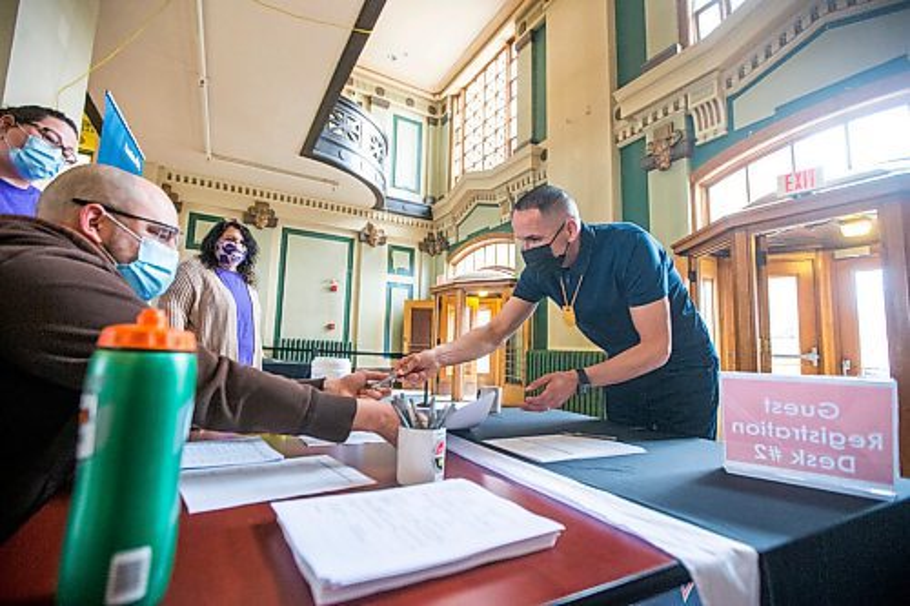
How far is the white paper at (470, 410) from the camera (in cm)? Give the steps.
Edge pixels: (445, 427), (496, 399)
Actual span parallel to the image plane ≈ 14.9 cm
Apparent span = √((496 − 445)² + (427 − 399)²) = 58 px
Focal length ≈ 430 px
Distance from the camera = focal length × actual span ÷ apparent span = 430 × 14.9 ÷ 58 = 110.5 cm
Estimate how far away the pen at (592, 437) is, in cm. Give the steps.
Edge pixels: (560, 434), (617, 439)
Actual span parallel to the image plane ≈ 15.0 cm
Apparent span = √((617 − 560)² + (439 − 434)²) = 57 px
Distance from the camera = focal length × actual span ÷ apparent span = 430 × 15.0 ÷ 57 = 113.2 cm
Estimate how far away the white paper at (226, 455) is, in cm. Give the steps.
Edge pixels: (180, 465), (283, 456)
Actual span parallel to the image plane ≈ 21.6 cm
Apparent span = √((283 − 180)² + (465 − 456)²) = 103 px
Distance from the camera = focal length × actual span ÷ apparent span = 430 × 21.6 ÷ 103 = 90.2 cm
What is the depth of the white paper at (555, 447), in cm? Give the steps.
Edge pixels: (484, 441), (645, 450)
Actual span parallel to the image plane ≈ 37.1 cm
Apparent span = √((645 − 484)² + (450 − 441)²) = 161 px
Distance from the camera = focal length × actual span ÷ apparent span = 430 × 37.1 ÷ 161 = 99.1 cm
